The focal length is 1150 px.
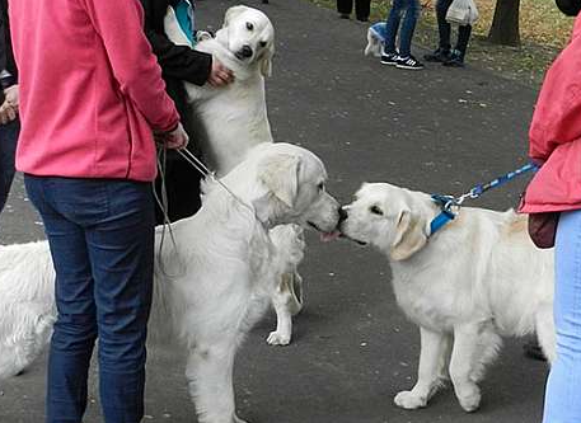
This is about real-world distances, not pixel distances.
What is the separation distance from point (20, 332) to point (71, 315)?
28cm

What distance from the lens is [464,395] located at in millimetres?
4836

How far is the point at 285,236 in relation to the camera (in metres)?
5.23

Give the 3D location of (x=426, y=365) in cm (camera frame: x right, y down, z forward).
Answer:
(58, 65, 493)

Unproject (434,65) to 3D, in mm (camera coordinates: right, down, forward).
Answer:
(1767, -1802, 14233)

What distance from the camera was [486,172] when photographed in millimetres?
9163

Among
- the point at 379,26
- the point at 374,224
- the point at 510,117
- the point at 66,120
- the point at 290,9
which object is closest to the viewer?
the point at 66,120

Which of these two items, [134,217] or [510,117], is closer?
[134,217]

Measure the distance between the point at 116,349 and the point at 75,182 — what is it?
0.62 m

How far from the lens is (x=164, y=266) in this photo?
4170 mm

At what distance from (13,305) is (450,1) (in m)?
10.8

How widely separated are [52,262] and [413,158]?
5.85 meters

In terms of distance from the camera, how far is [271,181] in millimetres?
4265

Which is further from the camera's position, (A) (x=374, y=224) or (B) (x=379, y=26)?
(B) (x=379, y=26)

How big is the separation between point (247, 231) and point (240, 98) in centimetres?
135

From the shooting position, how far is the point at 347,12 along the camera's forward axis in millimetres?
18740

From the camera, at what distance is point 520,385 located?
17.2 ft

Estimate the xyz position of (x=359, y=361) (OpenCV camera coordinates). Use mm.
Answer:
(321, 703, 5429)

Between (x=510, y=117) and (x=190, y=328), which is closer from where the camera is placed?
(x=190, y=328)

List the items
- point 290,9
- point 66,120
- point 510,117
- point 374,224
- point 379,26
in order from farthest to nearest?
point 290,9 > point 379,26 > point 510,117 > point 374,224 > point 66,120

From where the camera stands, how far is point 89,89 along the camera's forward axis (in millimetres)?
3575

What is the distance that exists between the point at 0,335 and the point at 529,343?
268 cm

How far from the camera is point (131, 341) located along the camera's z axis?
12.7ft
